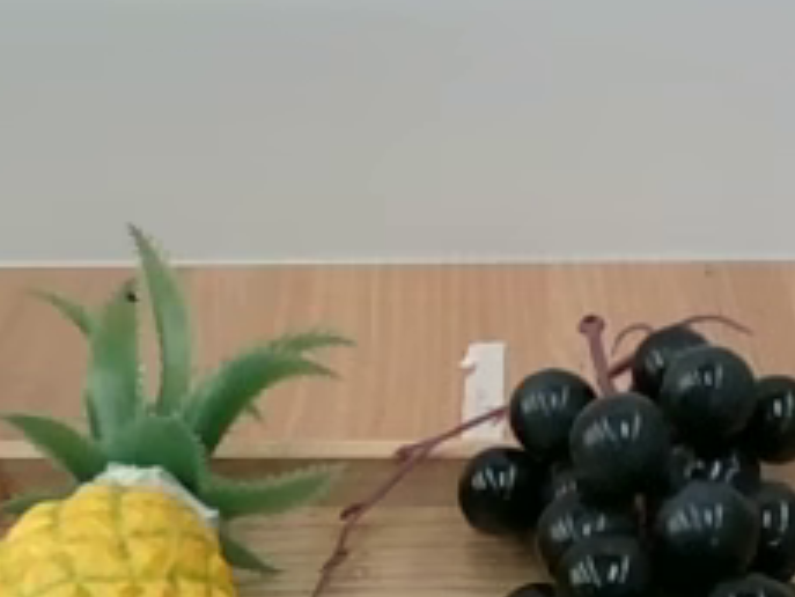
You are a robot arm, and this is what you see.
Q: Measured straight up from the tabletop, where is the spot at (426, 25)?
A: about 8.5 cm
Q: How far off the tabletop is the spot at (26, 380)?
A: about 0.0 cm
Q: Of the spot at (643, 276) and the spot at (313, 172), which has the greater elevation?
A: the spot at (313, 172)
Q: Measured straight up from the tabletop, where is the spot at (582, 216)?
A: about 1.7 cm
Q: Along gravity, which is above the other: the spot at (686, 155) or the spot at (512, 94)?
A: the spot at (512, 94)
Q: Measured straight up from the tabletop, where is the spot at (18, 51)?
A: about 7.8 cm
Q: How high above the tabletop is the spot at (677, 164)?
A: about 3.6 cm
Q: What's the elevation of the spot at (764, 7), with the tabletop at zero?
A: about 9.0 cm
